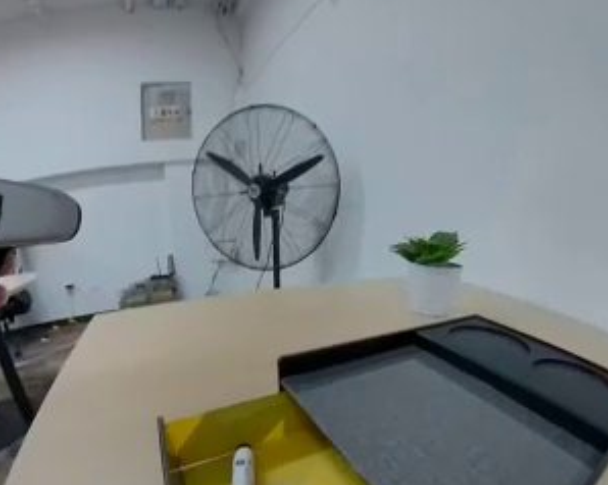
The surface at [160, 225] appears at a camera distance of 271.8cm.
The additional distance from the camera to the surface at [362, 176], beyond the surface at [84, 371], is 97.6cm.
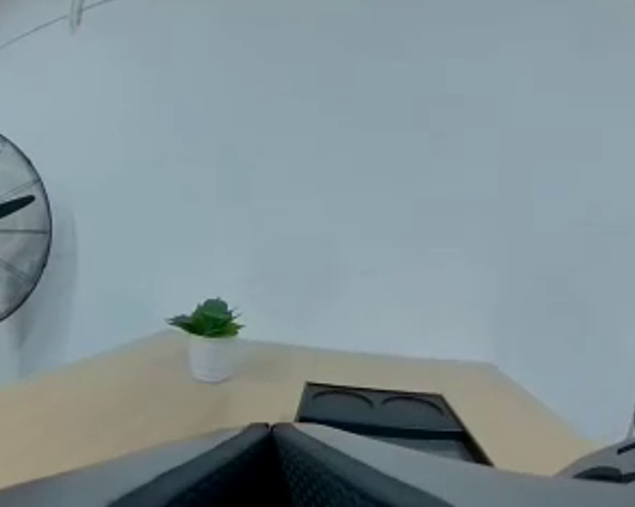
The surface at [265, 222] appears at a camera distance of 93.2cm.
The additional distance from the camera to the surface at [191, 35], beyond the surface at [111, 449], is 66.9cm.
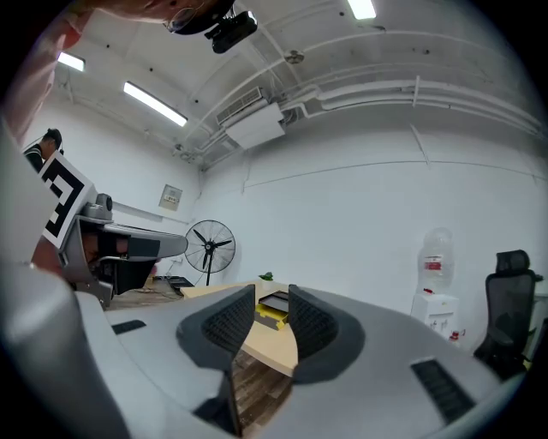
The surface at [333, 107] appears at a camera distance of 109.3cm.
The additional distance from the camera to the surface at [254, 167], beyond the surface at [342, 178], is 83.2cm.
